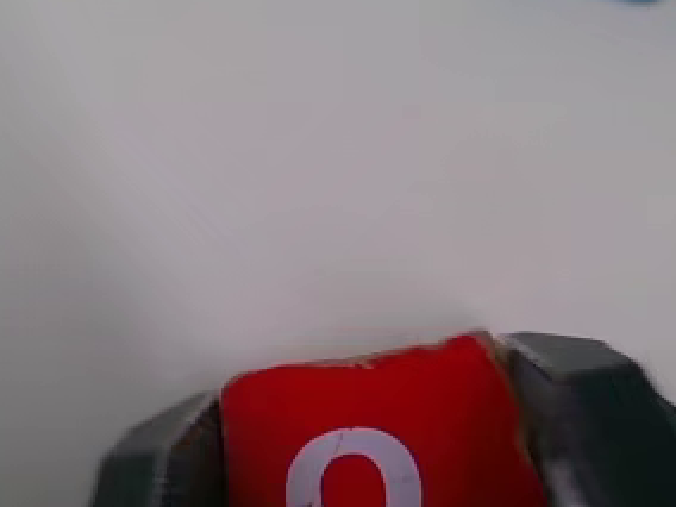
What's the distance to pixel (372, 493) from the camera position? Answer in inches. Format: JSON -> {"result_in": 3.8}
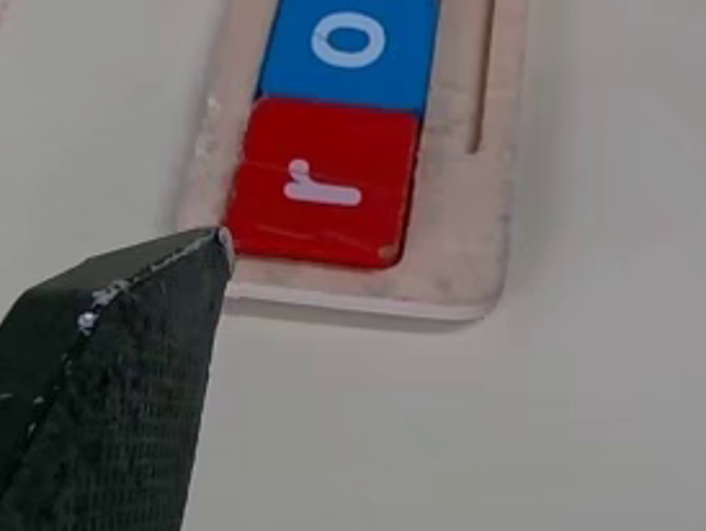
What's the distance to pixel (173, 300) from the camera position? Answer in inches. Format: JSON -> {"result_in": 3.5}
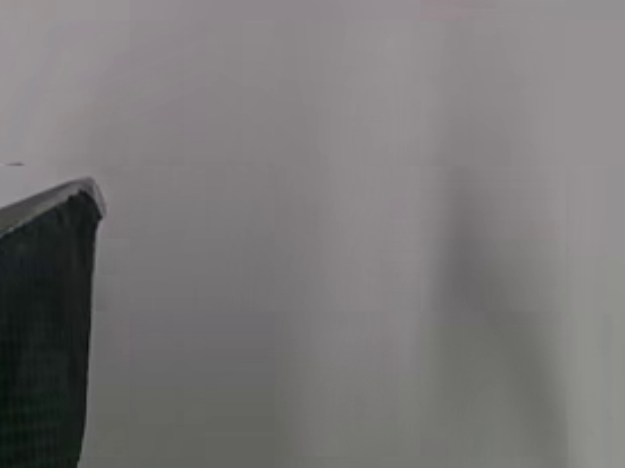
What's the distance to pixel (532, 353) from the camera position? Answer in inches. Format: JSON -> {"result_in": 6.3}
